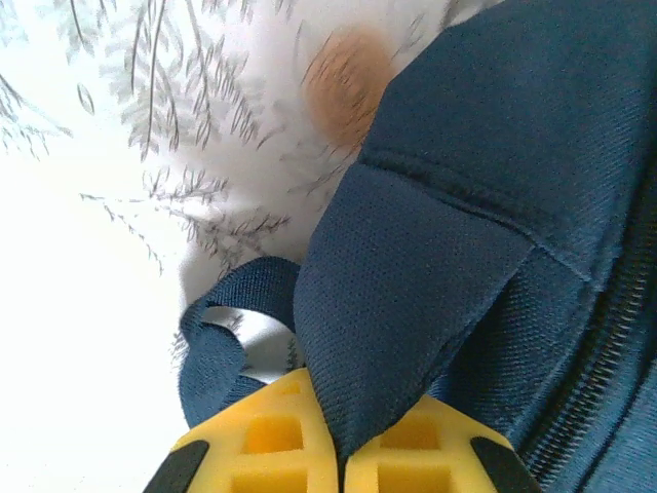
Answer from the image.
Along the camera's viewing axis, the spot at pixel (427,197) is 88 mm out.
The distance from the camera to the spot at pixel (373,374) is 72 mm.
Between the spot at pixel (379,185) and the spot at pixel (58,385), the one that lies farther from the camera is the spot at pixel (58,385).
The spot at pixel (42,292) lies at roughly 111 mm from the camera.
In the real scene, the spot at pixel (537,114) and the spot at pixel (58,385) are separated by 155 mm, point to point.
Looking through the camera, the spot at pixel (216,74) is about 116 mm away.
